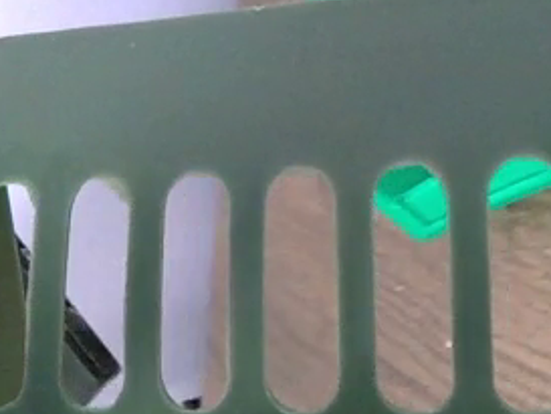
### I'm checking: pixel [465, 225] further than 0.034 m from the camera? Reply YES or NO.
YES

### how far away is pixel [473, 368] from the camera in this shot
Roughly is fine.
0.07 m

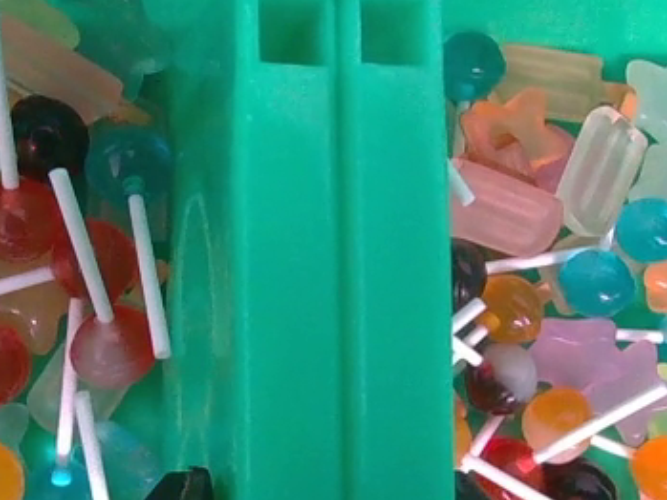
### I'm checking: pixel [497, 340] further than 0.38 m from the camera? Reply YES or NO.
NO

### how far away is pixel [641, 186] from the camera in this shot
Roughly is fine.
0.18 m

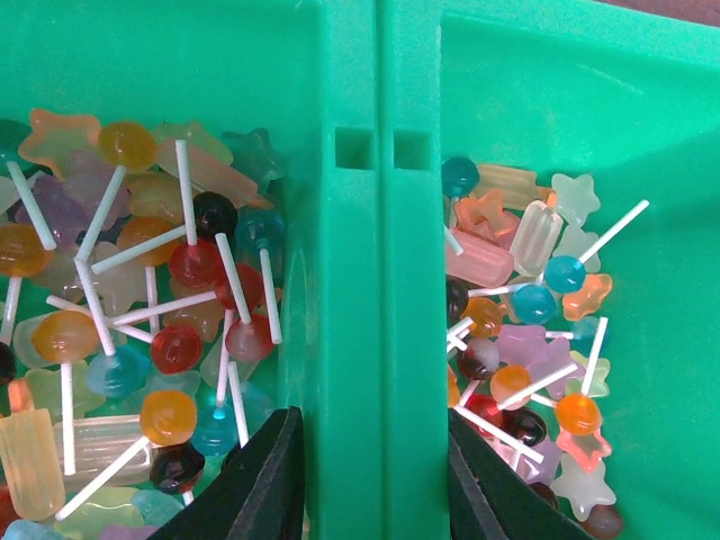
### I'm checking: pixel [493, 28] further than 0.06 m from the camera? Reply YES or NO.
YES

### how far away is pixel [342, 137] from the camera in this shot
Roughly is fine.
0.08 m

